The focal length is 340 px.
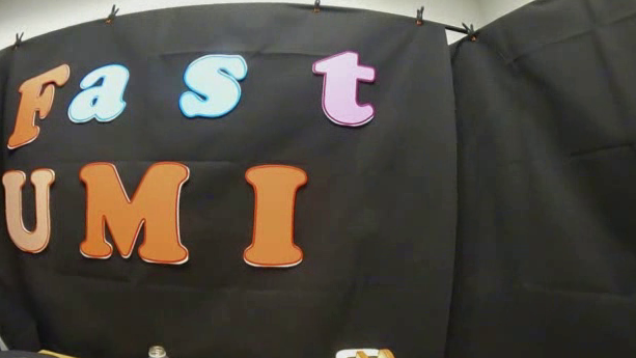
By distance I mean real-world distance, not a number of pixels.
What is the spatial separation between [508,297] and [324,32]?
108.9 cm

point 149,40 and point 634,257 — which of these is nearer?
point 634,257

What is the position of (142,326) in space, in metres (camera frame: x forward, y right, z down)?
(0.795, -0.544, 0.470)

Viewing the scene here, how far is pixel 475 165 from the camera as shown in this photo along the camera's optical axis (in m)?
0.957

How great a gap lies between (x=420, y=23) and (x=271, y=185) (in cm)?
89.0

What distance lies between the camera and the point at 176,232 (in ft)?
2.816

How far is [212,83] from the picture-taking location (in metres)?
0.940

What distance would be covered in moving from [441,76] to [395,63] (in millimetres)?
165

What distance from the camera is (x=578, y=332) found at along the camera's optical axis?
494 mm

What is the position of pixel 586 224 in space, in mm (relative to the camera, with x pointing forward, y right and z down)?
(566, 614, 95)

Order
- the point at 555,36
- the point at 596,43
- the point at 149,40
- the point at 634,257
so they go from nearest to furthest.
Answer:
the point at 634,257
the point at 596,43
the point at 555,36
the point at 149,40

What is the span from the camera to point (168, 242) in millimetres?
850

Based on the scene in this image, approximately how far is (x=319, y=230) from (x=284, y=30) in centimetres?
75.1

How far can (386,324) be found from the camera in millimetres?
884

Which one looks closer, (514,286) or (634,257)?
(634,257)

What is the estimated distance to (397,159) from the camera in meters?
0.976

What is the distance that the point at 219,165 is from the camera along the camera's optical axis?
2.964ft

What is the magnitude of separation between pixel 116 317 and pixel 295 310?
56.7 centimetres

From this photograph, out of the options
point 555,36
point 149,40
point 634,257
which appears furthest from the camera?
point 149,40

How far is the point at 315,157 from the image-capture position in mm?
950

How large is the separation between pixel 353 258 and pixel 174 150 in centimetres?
63.0

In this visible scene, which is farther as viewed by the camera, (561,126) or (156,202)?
(156,202)

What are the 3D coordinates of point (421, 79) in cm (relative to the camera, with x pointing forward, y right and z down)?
(103.9, 34.0, -39.4)
